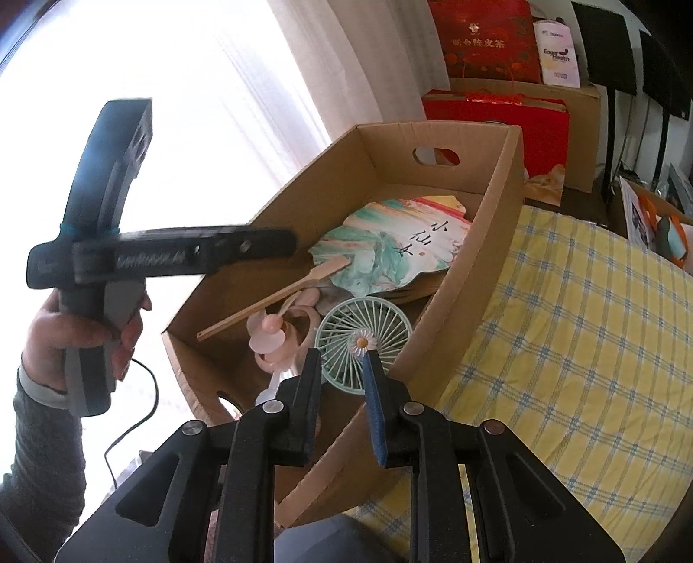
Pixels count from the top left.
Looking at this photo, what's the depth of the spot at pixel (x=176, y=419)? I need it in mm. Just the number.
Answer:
420
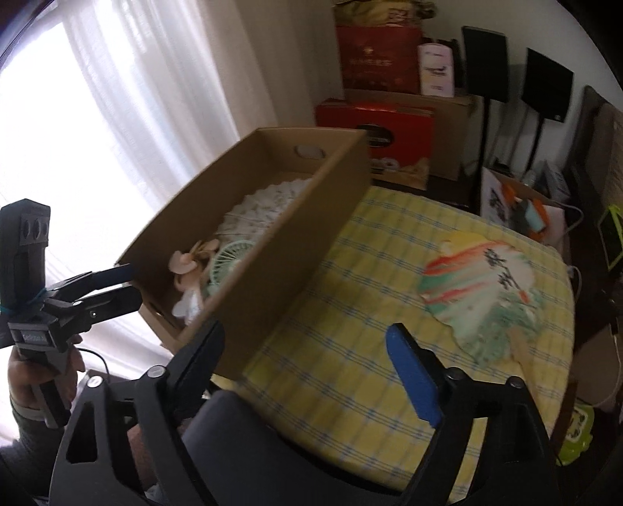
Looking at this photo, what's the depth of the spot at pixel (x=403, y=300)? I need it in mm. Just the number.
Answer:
275
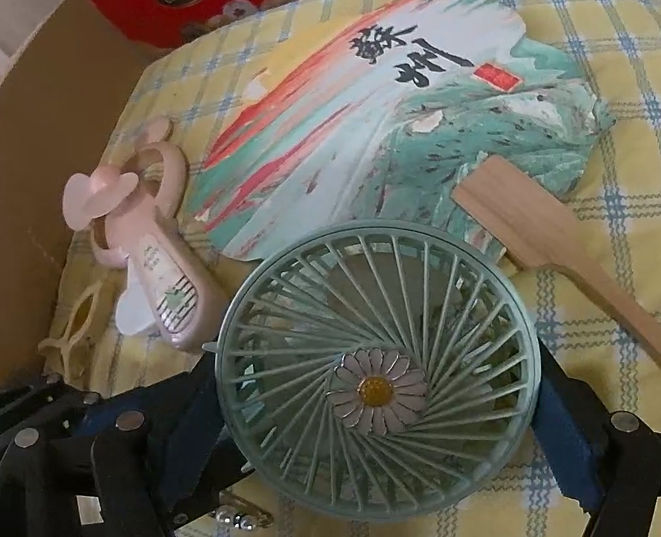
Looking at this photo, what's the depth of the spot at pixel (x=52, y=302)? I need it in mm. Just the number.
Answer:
242
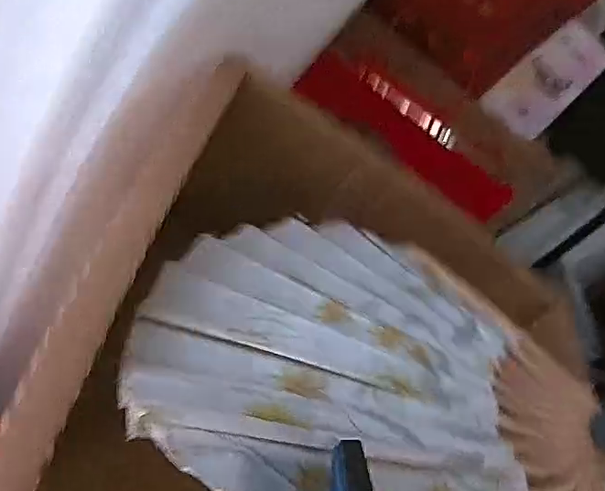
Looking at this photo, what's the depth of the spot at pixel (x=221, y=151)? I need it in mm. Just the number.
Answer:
267
